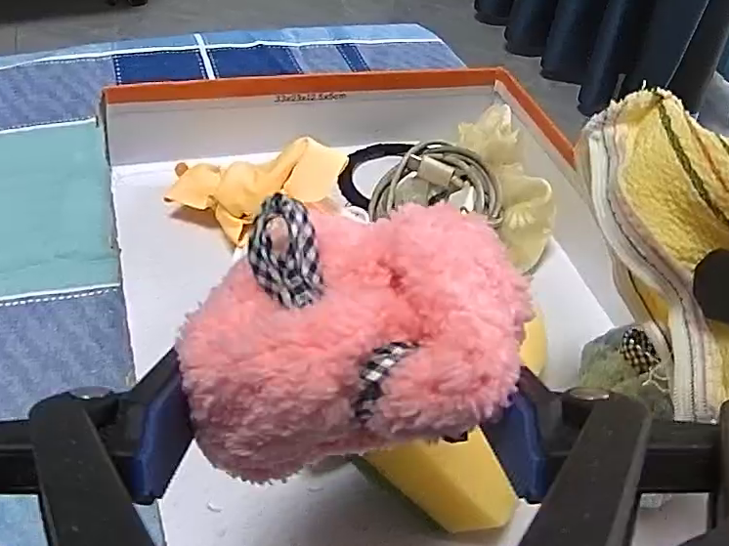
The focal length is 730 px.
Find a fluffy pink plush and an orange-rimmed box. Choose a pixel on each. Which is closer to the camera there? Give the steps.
Fluffy pink plush: at (270, 374), depth: about 11.4 cm
Orange-rimmed box: at (334, 516), depth: about 24.3 cm
Depths: 11.4 < 24.3
Closer: fluffy pink plush
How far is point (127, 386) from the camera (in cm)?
27.9
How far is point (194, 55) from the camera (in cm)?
48.1
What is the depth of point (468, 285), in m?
0.119
